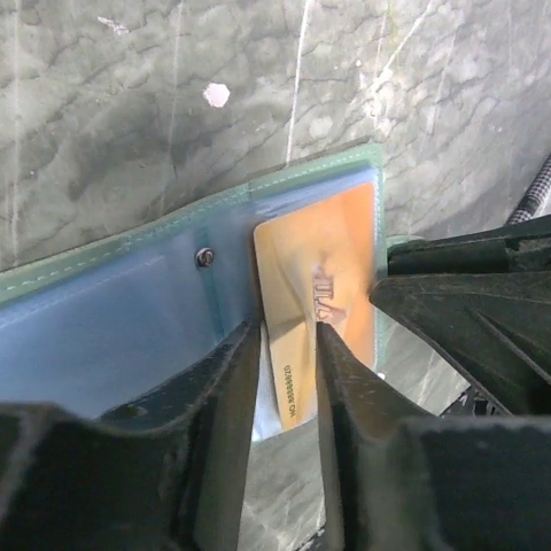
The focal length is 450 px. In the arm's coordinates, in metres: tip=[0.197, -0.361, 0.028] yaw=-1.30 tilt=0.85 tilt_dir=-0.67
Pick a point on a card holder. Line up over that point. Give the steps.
Card holder: at (85, 327)
Where the gripper would land: (286, 322)
Offset right in the picture ≈ -0.061 m
Offset up in the picture ≈ 0.018 m
Picture right, in the arm's axes = (cos(yaw), sin(yaw)) = (cos(-1.30), sin(-1.30)) = (0.267, -0.964)
Picture up, in the arm's axes = (-sin(yaw), cos(yaw)) = (0.964, 0.267)
Move = offset right * picture right + offset up * picture up = -0.061 * (0.267, -0.964) + 0.018 * (0.964, 0.267) = (0.001, 0.064) m
Goal = tip + move = (0.197, -0.361) + (0.001, 0.064) = (0.198, -0.297) m
Distance to move = sqrt(0.001^2 + 0.064^2) = 0.064 m
Lined up before moving (within 0.02 m)? 0.064 >= 0.02, so no
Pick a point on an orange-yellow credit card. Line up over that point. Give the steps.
Orange-yellow credit card: at (315, 251)
Where the gripper would land: (286, 322)
Offset right in the picture ≈ 0.014 m
Offset up in the picture ≈ 0.022 m
Picture right, in the arm's axes = (cos(yaw), sin(yaw)) = (cos(-1.30), sin(-1.30)) = (0.267, -0.964)
Picture up, in the arm's axes = (-sin(yaw), cos(yaw)) = (0.964, 0.267)
Move = offset right * picture right + offset up * picture up = 0.014 * (0.267, -0.964) + 0.022 * (0.964, 0.267) = (0.025, -0.008) m
Goal = tip + move = (0.197, -0.361) + (0.025, -0.008) = (0.222, -0.369) m
Distance to move = sqrt(0.025^2 + (-0.008)^2) = 0.026 m
Lined up before moving (within 0.02 m)? 0.026 >= 0.02, so no
